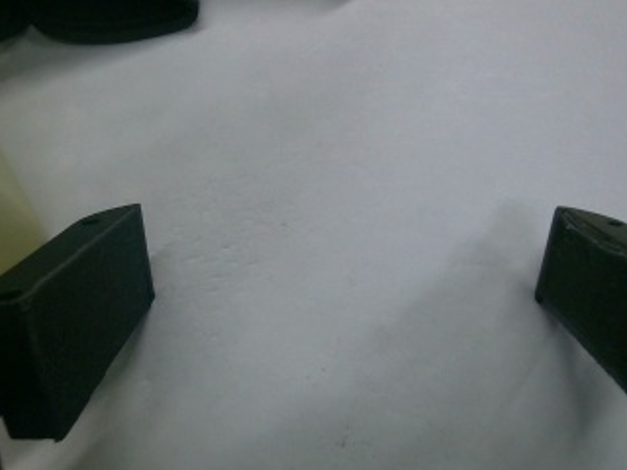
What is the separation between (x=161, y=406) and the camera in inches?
3.51

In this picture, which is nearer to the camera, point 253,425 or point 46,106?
point 253,425

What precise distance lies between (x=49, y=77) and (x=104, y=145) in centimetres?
3.2

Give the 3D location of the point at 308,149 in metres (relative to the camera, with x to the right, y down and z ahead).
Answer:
(-0.001, -0.023, 0.115)

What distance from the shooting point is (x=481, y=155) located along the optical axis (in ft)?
0.380

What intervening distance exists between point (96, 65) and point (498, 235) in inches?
4.86

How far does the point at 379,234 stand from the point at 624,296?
0.053 m

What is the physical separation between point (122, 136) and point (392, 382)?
0.094 metres

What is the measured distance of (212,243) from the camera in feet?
0.342

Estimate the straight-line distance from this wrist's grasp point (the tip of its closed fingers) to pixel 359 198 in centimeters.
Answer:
1.2

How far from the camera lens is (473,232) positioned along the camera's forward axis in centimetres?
10.6

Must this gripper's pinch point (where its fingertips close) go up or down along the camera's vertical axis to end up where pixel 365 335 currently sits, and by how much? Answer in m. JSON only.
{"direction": "down", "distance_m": 0.021}

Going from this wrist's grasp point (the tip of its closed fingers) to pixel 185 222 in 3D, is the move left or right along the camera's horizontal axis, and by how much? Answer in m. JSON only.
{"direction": "left", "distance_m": 0.043}

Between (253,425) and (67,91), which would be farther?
(67,91)

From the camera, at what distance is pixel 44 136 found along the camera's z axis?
116mm

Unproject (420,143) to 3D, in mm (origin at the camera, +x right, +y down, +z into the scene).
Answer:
(30, -25, 117)

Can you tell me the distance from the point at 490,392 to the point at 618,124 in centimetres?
8.9

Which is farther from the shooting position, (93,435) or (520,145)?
(520,145)

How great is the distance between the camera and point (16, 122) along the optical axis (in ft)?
0.386

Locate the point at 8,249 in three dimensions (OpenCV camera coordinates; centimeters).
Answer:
(-6.7, 0.3, 9.3)

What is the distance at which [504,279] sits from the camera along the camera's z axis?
0.333 ft

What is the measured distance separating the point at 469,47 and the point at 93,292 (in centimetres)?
12.6

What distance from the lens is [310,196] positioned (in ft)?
0.360

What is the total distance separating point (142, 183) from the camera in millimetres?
111

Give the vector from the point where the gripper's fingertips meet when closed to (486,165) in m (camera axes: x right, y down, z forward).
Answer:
(0.036, -0.021, 0.003)
